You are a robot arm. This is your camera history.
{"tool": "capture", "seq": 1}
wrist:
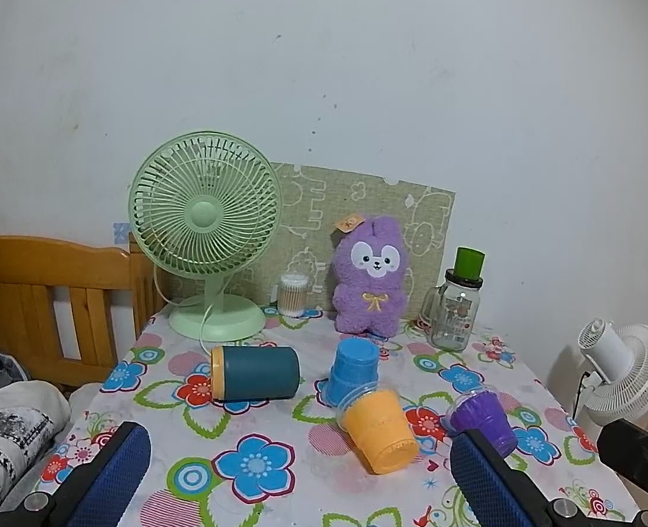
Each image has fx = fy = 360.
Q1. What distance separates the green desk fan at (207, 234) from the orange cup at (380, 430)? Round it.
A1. ~33 cm

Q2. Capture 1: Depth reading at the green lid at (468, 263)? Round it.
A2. ~60 cm

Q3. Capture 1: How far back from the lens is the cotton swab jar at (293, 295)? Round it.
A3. ~68 cm

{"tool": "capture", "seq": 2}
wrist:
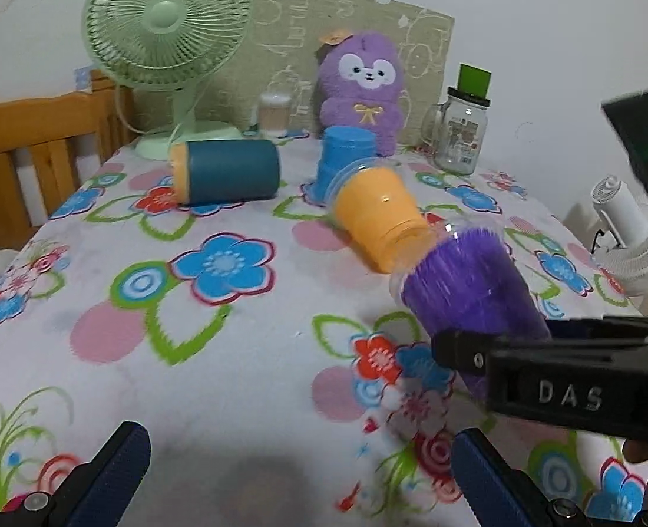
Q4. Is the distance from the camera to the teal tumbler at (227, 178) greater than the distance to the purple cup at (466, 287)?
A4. Yes

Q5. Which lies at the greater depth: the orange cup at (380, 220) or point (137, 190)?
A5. Point (137, 190)

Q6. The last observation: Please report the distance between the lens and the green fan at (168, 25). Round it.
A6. ~33 cm

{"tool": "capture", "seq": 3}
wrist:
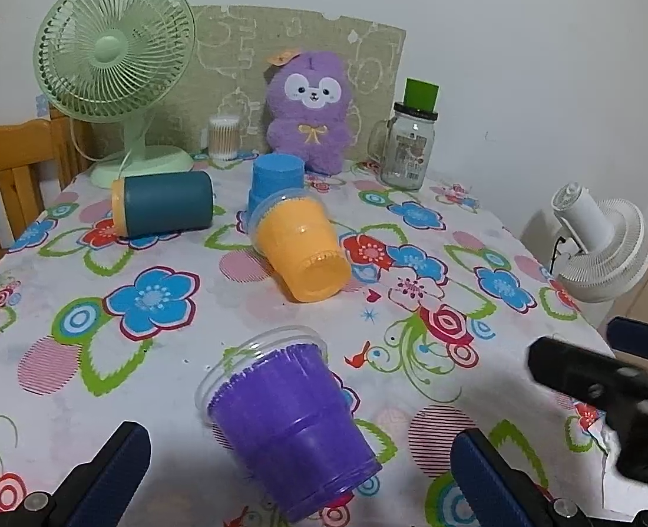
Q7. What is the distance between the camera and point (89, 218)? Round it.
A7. ~38 cm

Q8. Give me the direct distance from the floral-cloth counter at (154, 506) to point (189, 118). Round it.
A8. ~62 cm

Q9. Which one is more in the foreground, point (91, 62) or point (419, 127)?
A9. Point (91, 62)

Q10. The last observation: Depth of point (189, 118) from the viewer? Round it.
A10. ~59 cm

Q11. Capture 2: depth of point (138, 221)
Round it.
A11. ~32 cm

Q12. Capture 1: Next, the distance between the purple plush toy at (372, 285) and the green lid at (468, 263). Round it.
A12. ~18 cm

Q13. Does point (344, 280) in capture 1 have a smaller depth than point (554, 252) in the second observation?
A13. No

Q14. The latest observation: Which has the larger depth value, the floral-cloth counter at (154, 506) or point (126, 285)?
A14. Point (126, 285)

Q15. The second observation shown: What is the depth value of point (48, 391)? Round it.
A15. ~16 cm

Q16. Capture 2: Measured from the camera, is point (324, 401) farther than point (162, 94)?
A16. No

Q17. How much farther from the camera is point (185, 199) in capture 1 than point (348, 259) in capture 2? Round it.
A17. 15 cm

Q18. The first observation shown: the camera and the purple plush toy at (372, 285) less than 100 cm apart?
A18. Yes

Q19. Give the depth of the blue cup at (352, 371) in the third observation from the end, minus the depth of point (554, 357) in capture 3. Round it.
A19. 30 cm

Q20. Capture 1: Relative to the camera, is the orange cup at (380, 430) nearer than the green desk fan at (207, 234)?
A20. Yes

